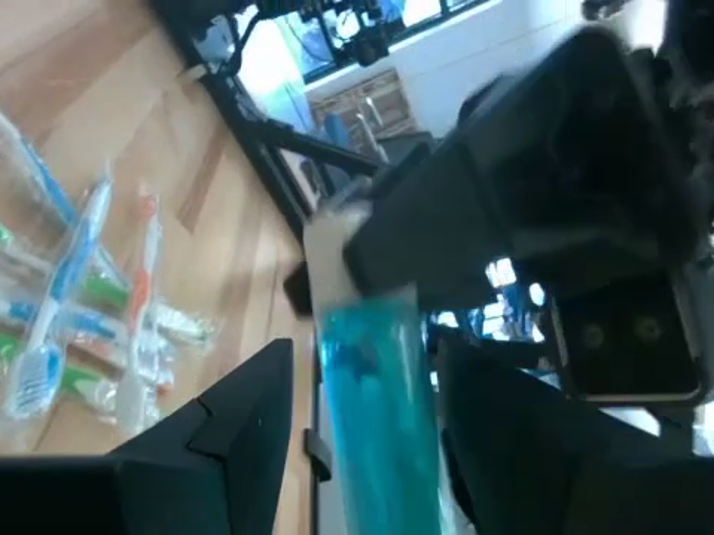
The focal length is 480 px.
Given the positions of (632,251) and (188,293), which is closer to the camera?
(632,251)

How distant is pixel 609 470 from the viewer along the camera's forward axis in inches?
2.18

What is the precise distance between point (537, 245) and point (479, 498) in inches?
2.19

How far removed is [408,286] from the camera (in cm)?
10.1

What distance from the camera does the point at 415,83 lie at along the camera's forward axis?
155.70 inches

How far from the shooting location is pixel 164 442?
2.32 inches

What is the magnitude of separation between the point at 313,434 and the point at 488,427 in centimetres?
43.1

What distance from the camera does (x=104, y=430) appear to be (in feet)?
0.793

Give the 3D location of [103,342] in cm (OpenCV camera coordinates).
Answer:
(-13.4, 4.0, 24.5)

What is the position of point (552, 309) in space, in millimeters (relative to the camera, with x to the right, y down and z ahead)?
(72, 16, 182)

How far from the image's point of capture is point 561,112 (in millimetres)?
117

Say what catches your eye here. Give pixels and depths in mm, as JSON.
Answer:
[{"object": "tube", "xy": [372, 401], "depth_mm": 99}]

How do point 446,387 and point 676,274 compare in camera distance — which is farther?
point 676,274

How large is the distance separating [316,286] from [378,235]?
0.018m

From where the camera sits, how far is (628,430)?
0.067 metres

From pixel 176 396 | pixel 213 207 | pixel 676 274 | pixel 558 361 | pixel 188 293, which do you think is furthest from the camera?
pixel 213 207

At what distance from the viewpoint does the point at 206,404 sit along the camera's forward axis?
70 mm

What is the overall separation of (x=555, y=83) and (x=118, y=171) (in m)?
0.299
